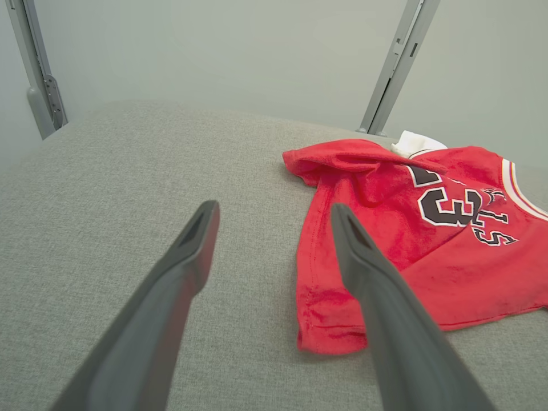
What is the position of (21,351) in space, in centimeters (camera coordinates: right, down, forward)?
(-17.4, 10.2, 18.1)

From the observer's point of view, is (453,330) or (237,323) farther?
(453,330)

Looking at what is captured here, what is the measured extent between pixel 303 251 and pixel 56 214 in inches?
9.54

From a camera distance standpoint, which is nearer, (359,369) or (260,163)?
(359,369)

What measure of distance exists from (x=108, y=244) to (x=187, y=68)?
2.294ft

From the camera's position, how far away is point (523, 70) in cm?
74.6

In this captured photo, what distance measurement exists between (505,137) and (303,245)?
3.170ft

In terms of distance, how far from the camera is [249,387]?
19.6cm

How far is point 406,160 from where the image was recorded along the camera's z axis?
315 millimetres

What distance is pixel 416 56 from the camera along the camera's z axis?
747 millimetres

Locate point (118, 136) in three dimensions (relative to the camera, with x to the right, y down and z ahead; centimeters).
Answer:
(-21.7, -9.7, 37.5)

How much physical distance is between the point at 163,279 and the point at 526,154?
1.217m

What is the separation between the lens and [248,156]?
0.377 metres

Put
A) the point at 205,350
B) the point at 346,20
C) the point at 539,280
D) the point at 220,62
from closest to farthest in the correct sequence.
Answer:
the point at 205,350 → the point at 539,280 → the point at 346,20 → the point at 220,62

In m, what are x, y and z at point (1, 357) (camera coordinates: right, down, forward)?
(-0.186, 0.105, 0.176)

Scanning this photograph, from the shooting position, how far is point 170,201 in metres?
0.290

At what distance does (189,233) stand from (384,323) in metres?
0.061

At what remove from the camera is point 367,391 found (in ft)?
0.680

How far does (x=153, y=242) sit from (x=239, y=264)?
0.269 feet

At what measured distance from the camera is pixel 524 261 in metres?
0.301

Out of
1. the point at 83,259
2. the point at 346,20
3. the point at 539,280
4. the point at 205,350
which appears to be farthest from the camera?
the point at 346,20

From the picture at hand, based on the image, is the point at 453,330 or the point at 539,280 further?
the point at 539,280

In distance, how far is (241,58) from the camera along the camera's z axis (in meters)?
0.762
